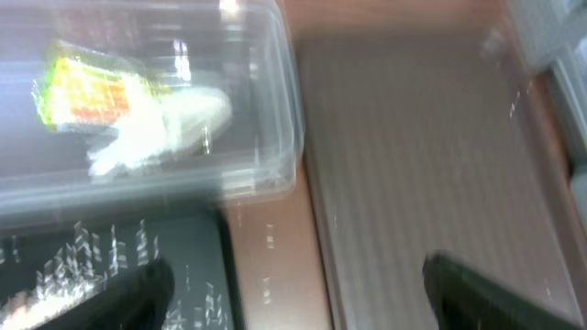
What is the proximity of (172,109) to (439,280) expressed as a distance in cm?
23.6

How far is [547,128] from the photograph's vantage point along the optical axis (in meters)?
0.379

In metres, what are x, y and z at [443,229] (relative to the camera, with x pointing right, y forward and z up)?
(0.157, 0.316, -0.068)

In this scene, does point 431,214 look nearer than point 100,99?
No

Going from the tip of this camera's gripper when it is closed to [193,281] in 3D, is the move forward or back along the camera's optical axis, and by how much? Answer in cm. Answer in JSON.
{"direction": "forward", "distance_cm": 15.8}

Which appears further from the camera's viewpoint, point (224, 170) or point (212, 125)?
point (224, 170)

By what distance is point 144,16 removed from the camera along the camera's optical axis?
297 mm

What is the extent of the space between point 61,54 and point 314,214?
25.8 cm

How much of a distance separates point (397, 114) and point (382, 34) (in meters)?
0.104

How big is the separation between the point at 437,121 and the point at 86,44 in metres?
0.376

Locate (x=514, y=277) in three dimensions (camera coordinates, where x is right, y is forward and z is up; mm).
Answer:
(237, 321, -122)

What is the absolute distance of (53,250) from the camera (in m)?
0.237

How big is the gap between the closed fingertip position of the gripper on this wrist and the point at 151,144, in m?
0.189

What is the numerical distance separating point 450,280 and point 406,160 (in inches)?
10.25

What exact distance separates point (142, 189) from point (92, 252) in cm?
6.3

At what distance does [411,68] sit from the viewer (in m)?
0.357

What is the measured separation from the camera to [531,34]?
0.392 m

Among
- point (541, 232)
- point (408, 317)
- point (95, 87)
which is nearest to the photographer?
point (95, 87)

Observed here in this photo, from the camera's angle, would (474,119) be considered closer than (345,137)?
No

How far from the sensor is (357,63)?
34.2cm

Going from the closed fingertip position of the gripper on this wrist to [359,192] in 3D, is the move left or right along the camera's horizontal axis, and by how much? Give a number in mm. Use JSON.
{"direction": "right", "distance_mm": 66}

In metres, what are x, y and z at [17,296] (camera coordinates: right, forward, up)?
(-0.212, 0.225, -0.100)

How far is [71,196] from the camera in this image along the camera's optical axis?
0.816 ft

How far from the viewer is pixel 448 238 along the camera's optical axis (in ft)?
1.033

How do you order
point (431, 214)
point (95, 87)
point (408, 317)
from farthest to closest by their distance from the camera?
point (431, 214) → point (408, 317) → point (95, 87)

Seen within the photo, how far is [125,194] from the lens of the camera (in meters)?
0.257

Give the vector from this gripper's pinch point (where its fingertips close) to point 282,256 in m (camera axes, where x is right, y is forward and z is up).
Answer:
(-0.012, 0.181, -0.050)
